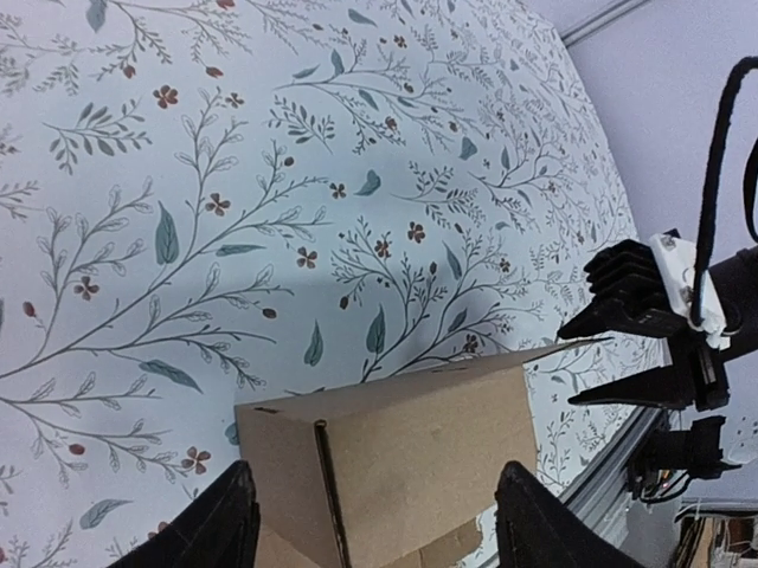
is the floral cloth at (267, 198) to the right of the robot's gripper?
No
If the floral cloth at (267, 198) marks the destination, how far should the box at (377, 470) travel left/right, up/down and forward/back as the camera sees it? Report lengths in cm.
Left by 6.6 cm, then up by 11.2 cm, then forward by 11.0 cm
